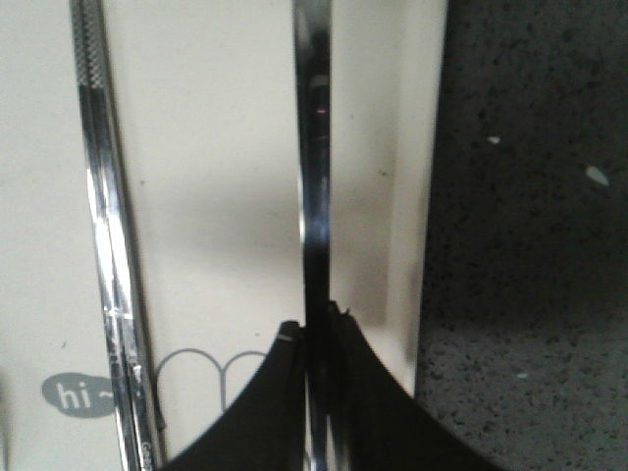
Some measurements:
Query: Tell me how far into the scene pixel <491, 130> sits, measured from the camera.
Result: Approximately 138 millimeters
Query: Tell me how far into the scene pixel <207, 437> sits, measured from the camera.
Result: Approximately 70 millimeters
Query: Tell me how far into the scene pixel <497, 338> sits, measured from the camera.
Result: Approximately 152 millimeters
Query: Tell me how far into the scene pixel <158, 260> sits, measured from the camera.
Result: Approximately 157 millimeters
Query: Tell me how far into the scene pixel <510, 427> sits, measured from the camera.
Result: Approximately 158 millimeters
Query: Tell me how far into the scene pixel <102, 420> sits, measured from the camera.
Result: Approximately 175 millimeters
